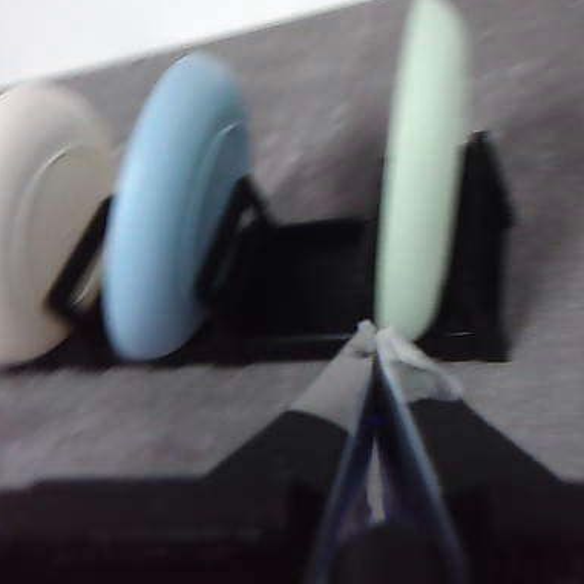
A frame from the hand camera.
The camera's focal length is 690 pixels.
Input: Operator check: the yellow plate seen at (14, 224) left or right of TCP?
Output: left
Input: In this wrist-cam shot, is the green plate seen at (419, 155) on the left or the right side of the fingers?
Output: right
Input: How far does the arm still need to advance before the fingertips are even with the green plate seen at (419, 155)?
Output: 17.2 centimetres
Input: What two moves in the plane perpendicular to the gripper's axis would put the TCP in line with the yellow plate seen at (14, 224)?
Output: left by 22.7 centimetres; down by 9.1 centimetres
